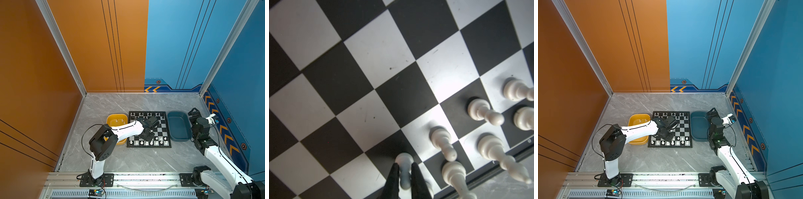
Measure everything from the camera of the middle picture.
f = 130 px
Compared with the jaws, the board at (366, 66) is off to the left.
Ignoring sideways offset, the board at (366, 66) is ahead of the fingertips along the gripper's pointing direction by 2.8 cm.
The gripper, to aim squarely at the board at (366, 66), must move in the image up.
